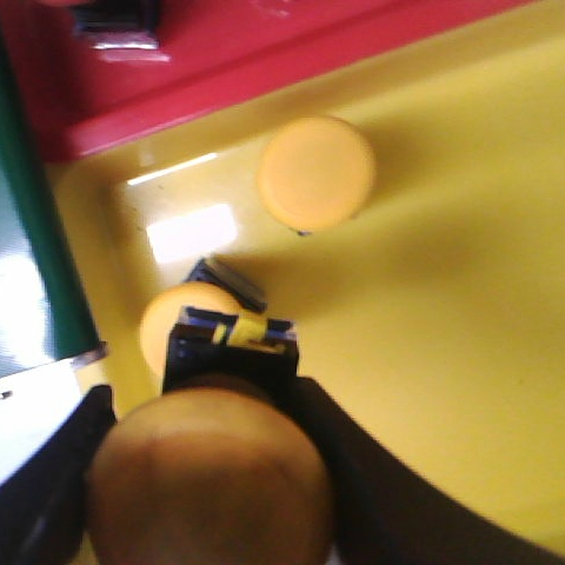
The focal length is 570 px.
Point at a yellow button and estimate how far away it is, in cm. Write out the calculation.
Position in the image: (317, 171)
Endpoints: (259, 174), (374, 174)
Span in pixels = 374 - 259 = 115 px
Physical span ≈ 3.7 cm
Distance = focal length * physical span / span in pixels = 570 * 3.7 / 115 = 18.3 cm
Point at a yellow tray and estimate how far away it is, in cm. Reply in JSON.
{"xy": [432, 305], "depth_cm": 25.7}
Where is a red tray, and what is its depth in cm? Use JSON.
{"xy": [228, 52], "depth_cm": 26.1}
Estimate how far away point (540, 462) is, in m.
0.26
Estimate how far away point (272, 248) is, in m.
0.27
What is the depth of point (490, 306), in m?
0.25
